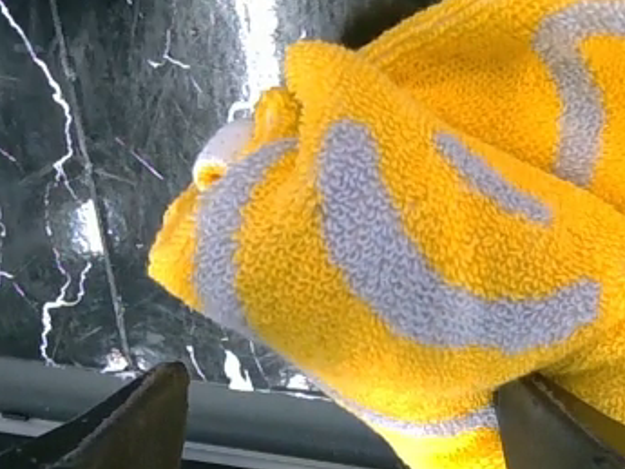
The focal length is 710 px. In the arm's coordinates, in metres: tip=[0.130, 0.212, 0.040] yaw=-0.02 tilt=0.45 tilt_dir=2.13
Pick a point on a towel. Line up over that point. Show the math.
Towel: at (622, 174)
Where the gripper would land: (375, 308)
Offset right in the image ≈ 0.050 m
Offset up in the image ≈ 0.043 m
Image right, in the arm's axes = (cos(yaw), sin(yaw)) = (cos(-0.02), sin(-0.02)) = (1.000, -0.020)
Image up, in the arm's axes = (-sin(yaw), cos(yaw)) = (0.020, 1.000)
Move = offset right · image right + offset up · image up = 0.050 · (1.000, -0.020) + 0.043 · (0.020, 1.000) = (0.051, 0.042) m
New position = tip + move = (0.130, 0.212) + (0.051, 0.042) = (0.181, 0.254) m
Distance to move = √(0.051² + 0.042²) = 0.066 m
Lined up already (within 0.02 m)? 0.066 ≥ 0.02, so no
